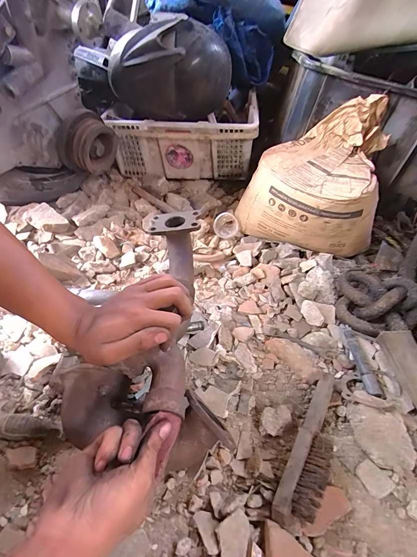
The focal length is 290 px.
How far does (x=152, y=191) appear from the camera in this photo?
96.5 cm

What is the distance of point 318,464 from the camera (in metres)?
0.38

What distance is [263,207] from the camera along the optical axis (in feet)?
2.42

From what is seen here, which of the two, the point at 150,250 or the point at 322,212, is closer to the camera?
the point at 322,212

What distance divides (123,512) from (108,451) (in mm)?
55

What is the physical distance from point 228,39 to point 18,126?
607mm

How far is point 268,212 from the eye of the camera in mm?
733

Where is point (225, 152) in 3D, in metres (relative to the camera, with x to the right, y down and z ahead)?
(0.051, -0.382, 0.893)

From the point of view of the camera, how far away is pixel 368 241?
0.77 meters

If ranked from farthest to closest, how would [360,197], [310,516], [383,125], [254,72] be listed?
[254,72] > [383,125] > [360,197] > [310,516]

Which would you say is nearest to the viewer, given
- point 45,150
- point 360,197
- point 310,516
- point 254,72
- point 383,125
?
point 310,516

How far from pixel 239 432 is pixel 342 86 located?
814mm

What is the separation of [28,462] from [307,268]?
2.100 feet

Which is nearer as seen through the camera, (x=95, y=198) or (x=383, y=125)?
(x=383, y=125)

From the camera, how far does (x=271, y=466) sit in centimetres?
41.4

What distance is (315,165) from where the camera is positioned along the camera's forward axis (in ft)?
2.30

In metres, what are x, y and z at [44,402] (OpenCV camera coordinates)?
(-0.248, 0.188, 0.447)

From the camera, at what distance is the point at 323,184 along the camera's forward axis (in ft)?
2.15

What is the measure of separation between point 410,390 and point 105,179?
97.9cm

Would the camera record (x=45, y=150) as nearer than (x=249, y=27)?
Yes

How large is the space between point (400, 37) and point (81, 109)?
0.78 m

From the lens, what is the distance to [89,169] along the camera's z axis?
775 millimetres

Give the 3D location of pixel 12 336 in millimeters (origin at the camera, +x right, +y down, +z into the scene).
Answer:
(-361, 107, 543)
